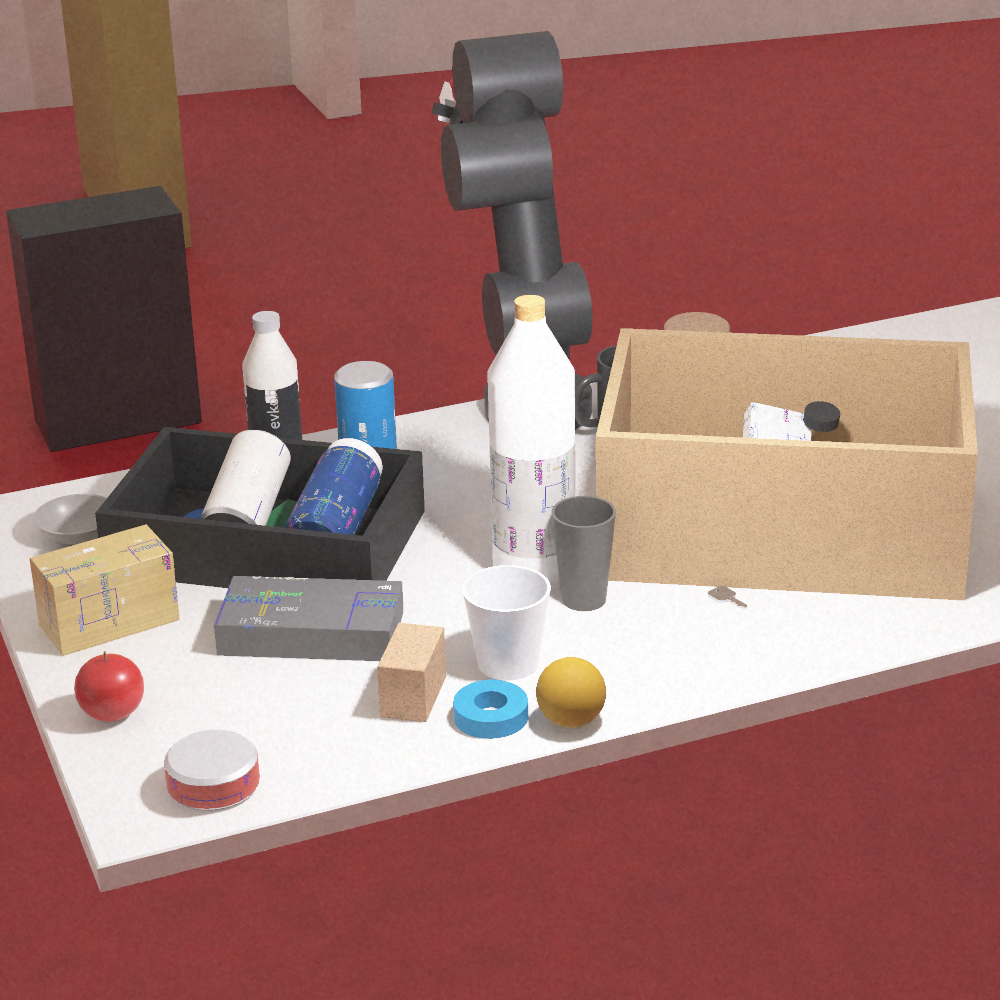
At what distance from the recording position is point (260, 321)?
2528 millimetres

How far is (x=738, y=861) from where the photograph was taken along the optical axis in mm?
2963

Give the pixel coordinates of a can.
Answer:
(212, 769)

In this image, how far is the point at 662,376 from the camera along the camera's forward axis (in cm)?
254.5

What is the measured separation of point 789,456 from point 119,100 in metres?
2.63

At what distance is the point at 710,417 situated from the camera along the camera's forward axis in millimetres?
2561

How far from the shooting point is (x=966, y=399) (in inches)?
93.17

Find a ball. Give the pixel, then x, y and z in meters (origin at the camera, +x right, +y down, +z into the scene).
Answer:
(571, 692), at (0.066, 0.179, 2.122)

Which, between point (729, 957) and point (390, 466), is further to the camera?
point (729, 957)

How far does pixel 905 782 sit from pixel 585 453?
780mm

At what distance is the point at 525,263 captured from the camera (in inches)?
103.23

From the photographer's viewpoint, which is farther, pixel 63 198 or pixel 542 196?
pixel 63 198

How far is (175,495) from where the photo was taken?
257.1 centimetres

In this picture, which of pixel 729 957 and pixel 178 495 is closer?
pixel 178 495

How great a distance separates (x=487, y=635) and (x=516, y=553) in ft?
0.57

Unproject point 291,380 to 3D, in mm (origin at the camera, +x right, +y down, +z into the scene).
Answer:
(-234, -134, 2559)

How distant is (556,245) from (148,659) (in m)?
0.71

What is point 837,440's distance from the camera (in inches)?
100.48

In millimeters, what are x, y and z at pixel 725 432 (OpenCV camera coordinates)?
(253, -76, 2567)
